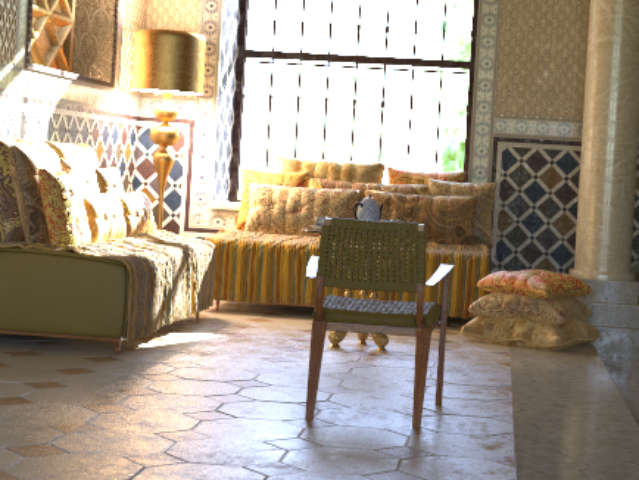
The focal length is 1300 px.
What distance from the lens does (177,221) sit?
1452 centimetres

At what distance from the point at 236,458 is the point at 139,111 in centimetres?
833

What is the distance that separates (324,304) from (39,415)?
1.83 meters

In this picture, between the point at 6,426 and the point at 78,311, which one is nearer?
the point at 6,426

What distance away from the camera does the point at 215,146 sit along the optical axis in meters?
14.5

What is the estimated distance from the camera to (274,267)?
13029 millimetres

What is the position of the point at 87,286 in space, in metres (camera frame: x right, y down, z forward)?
(-1.73, 0.34, 9.88)

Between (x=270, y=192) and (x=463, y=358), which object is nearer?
(x=463, y=358)

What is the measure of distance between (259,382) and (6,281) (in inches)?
87.9

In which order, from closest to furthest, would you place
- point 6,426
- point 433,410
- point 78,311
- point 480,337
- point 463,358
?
point 6,426 < point 433,410 < point 78,311 < point 463,358 < point 480,337

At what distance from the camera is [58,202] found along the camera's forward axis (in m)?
10.1

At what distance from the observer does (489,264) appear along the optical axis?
42.3 ft

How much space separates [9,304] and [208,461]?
385cm

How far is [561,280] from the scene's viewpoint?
11820 millimetres

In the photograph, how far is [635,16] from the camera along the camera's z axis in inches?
506

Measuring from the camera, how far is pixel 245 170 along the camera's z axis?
1400cm

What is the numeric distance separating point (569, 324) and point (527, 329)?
1.44 feet

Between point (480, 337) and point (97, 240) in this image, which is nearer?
point (97, 240)

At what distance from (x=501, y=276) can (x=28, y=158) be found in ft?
14.4

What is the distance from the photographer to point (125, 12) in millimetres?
13750

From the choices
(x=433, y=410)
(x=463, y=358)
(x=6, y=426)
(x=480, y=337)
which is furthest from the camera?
(x=480, y=337)

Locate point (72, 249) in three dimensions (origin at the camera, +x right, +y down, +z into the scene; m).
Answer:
(-1.85, 0.07, 9.95)

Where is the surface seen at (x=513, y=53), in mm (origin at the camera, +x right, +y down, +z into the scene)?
(2092, -2013, 13928)
